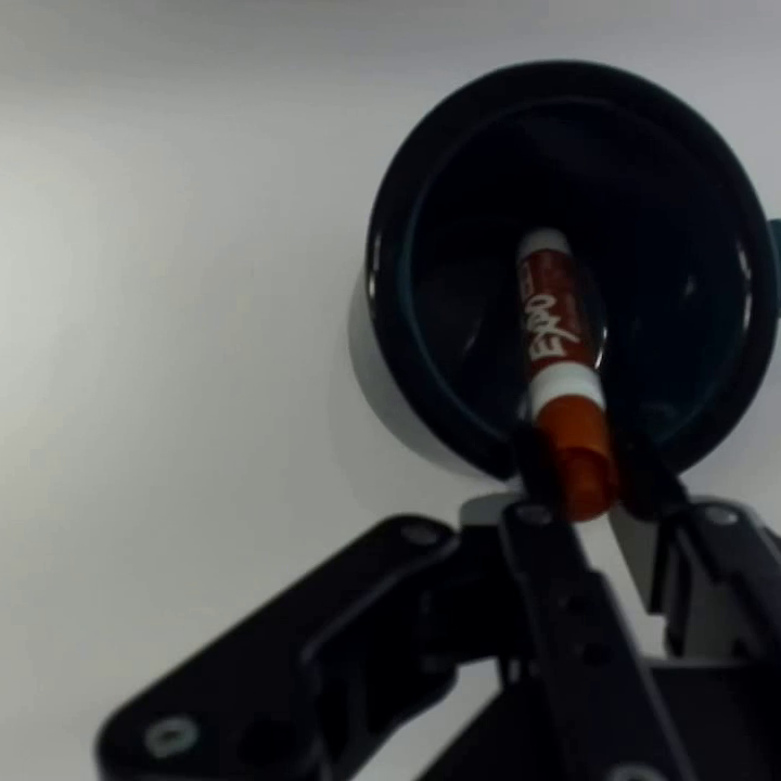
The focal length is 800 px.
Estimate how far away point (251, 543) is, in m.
0.254
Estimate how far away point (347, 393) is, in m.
0.265
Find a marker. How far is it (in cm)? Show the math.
Position in the image: (554, 315)
Edge pixels: (529, 380), (594, 369)
Size in the image = sqrt((594 - 529)^2 + (380 - 369)^2) = 66 px
True size ≈ 1.5 cm
Distance from the camera = focal length * true size / size in the image = 800 * 1.5 / 66 = 18.2 cm
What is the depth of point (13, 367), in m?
0.245
